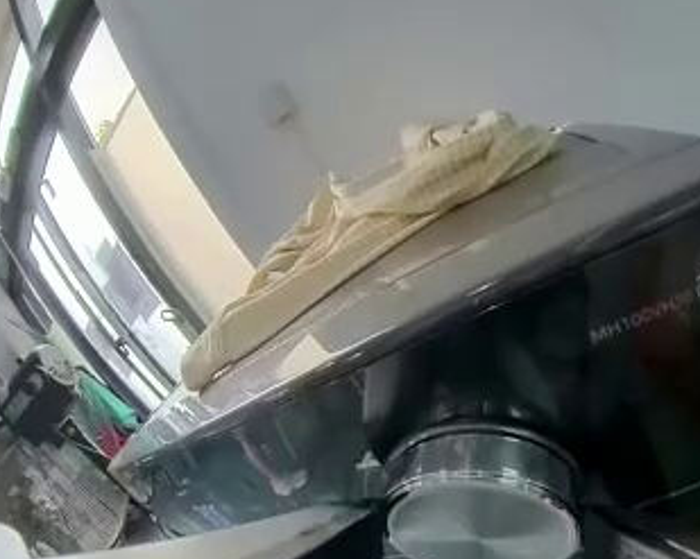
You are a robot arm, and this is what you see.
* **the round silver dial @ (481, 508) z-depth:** 7.1 cm.
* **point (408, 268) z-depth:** 14.7 cm.
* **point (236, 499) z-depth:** 15.5 cm.
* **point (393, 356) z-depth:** 8.5 cm.
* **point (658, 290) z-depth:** 5.2 cm.
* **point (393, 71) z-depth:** 72.3 cm.
